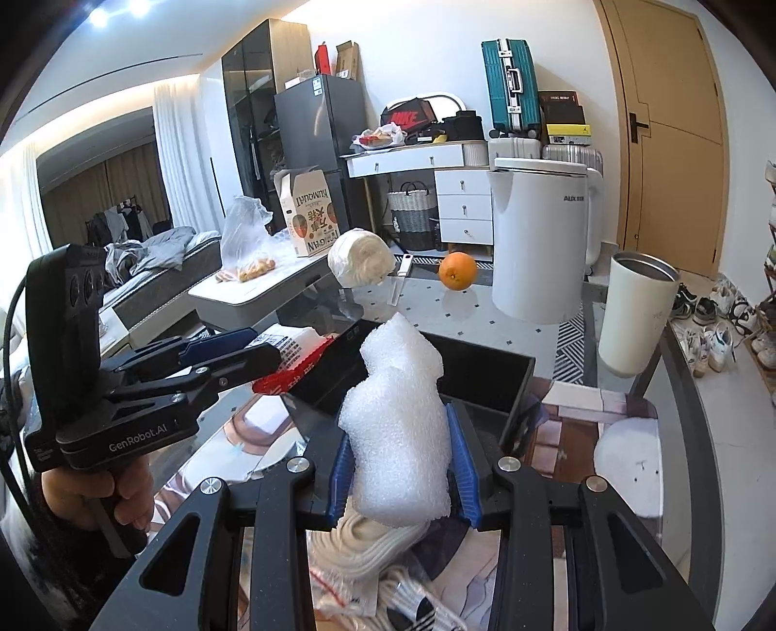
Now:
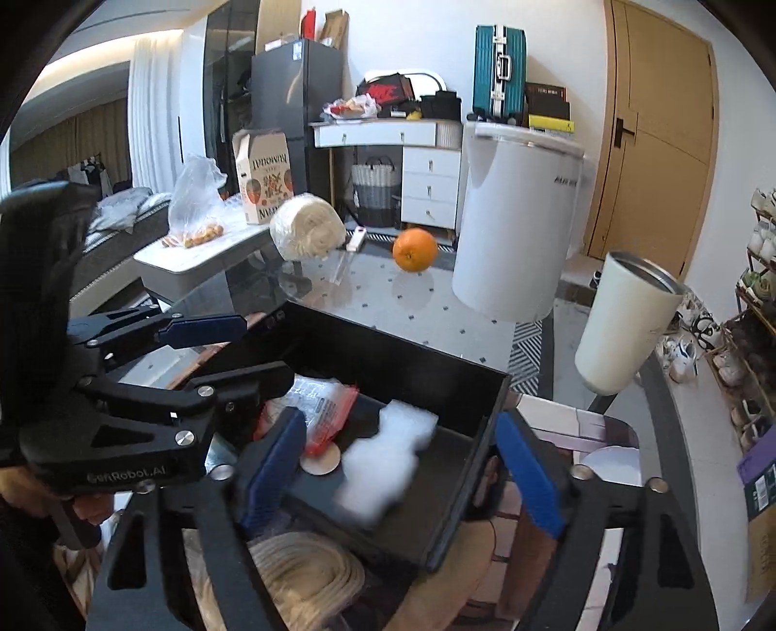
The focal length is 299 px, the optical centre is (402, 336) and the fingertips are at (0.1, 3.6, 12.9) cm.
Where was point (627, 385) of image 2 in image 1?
[646, 368]
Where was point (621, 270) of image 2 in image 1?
[623, 269]
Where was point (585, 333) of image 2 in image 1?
[603, 327]
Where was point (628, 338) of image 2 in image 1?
[636, 326]
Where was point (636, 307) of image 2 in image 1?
[639, 299]
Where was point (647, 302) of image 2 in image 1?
[646, 292]
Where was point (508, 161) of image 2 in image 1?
[524, 187]
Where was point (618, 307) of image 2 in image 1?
[625, 301]
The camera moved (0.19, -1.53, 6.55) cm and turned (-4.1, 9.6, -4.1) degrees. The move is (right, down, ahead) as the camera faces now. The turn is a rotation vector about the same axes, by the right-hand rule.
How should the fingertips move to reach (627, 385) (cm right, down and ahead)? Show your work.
In image 1: (646, 368)
Lens distortion: too large to triangulate
Depth ≈ 23.8 cm
Right of the camera ≈ 23.0 cm
Down from the camera ≈ 5.0 cm
Offset = (right, down, depth) - fingertips = (23.0, 5.0, 23.8) - (0.1, 3.6, 12.9) = (22.9, 1.4, 10.9) cm
Between the fingers? no
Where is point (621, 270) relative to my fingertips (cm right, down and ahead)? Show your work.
In image 1: (623, 269)
Lens distortion: too large to triangulate
Depth ≈ 18.7 cm
Right of the camera ≈ 17.5 cm
Down from the camera ≈ -5.3 cm
Offset = (right, down, depth) - fingertips = (17.5, -5.3, 18.7) - (0.1, 3.6, 12.9) = (17.4, -8.9, 5.8) cm
Between the fingers? no
